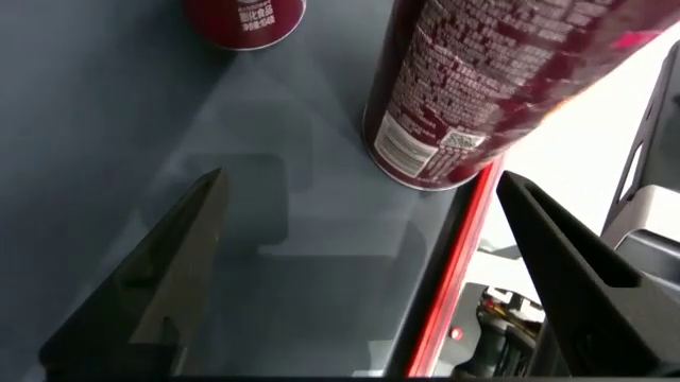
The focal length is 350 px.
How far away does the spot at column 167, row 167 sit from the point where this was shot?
0.164 meters.
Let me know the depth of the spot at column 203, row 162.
0.165 meters.
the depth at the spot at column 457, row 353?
0.857 meters.
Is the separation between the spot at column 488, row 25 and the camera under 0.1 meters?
Yes.
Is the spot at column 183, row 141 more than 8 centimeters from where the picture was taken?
Yes.
